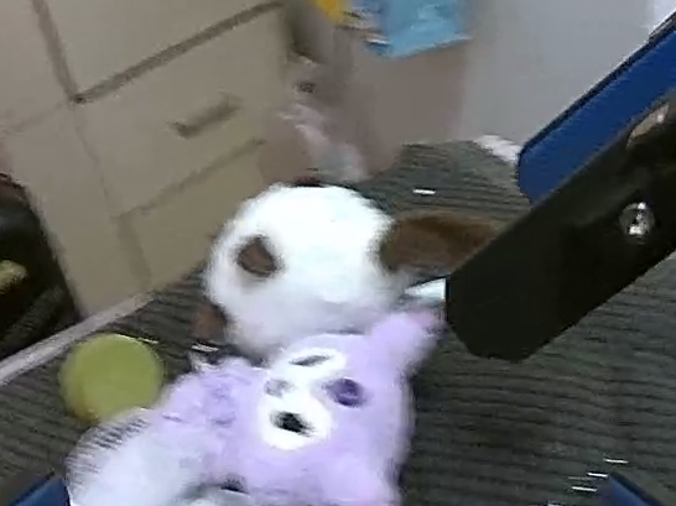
Dragging the green ball to the left in the image: toward the centre or away from the centre?
away from the centre
To move the green ball away from the middle of the image, do I slide it right or left?
left
If the photo is trimmed a little at a time from the top, which of the green ball or the white-and-brown plush at x=313, y=256 gets cut off first?
the white-and-brown plush
